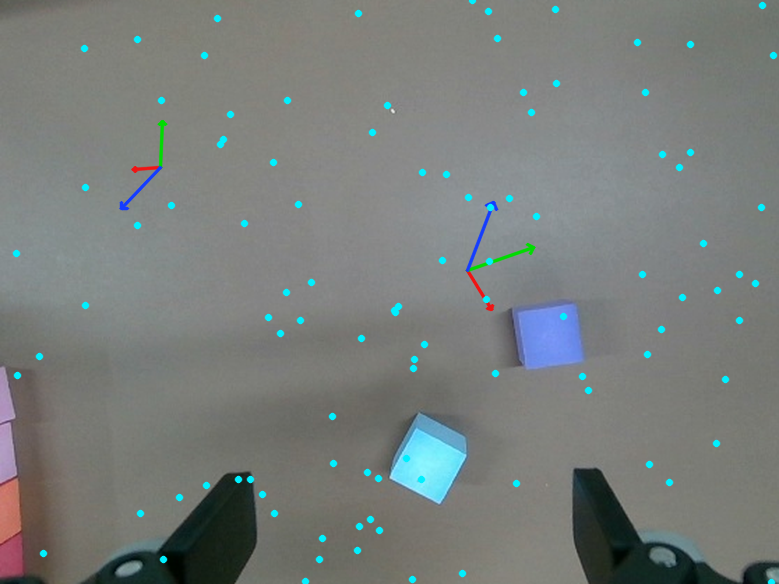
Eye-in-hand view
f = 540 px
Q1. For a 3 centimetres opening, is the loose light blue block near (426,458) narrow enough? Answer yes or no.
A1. no

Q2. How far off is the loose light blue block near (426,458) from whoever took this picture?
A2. 55.2 centimetres

